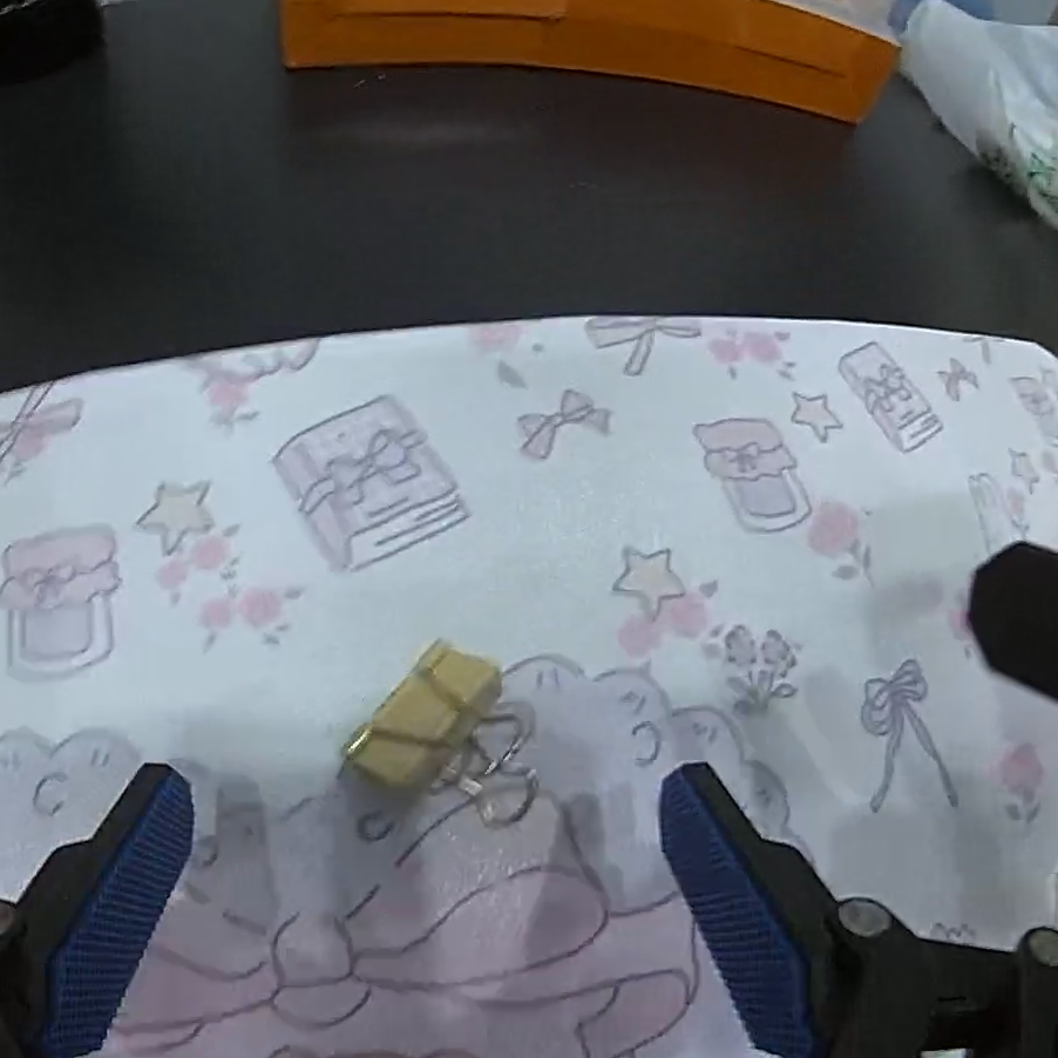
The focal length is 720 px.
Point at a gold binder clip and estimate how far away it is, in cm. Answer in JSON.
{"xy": [425, 716], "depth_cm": 14.1}
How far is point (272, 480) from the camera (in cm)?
17.2
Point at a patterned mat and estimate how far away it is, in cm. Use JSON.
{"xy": [524, 531], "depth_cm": 17.2}
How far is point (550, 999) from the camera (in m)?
0.13
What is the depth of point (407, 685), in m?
0.15
